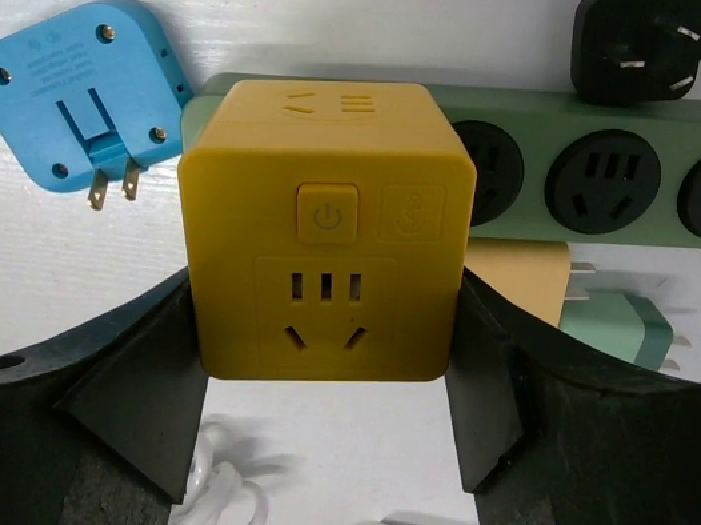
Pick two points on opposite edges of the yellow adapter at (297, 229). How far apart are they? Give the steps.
Actual size ≈ 5.7 cm
Endpoints: (186, 228), (467, 231)
Size in pixels = sqrt((467 - 186)^2 + (231 - 228)^2) = 281 px
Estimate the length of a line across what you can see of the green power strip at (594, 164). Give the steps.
Actual size ≈ 4.6 cm
Endpoints: (590, 241), (597, 107)
Size in pixels = sqrt((597 - 590)^2 + (241 - 107)^2) = 134 px
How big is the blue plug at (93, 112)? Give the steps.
Actual size ≈ 6.2 cm
Endpoints: (49, 19), (135, 197)
Size in pixels = sqrt((135 - 49)^2 + (197 - 19)^2) = 198 px
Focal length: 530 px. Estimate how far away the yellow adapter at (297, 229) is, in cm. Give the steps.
Depth = focal length * actual size / size in pixels = 530 * 5.7 / 281 = 10.8 cm
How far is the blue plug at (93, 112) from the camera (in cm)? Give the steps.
Depth = focal length * actual size / size in pixels = 530 * 6.2 / 198 = 16.6 cm
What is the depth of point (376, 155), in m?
0.10
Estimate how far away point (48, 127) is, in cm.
17.8
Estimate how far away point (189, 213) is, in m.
0.10
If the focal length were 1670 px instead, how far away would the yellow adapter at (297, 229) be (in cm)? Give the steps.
Depth = focal length * actual size / size in pixels = 1670 * 5.7 / 281 = 33.9 cm
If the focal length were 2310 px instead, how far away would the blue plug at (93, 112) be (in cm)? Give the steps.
Depth = focal length * actual size / size in pixels = 2310 * 6.2 / 198 = 72.3 cm
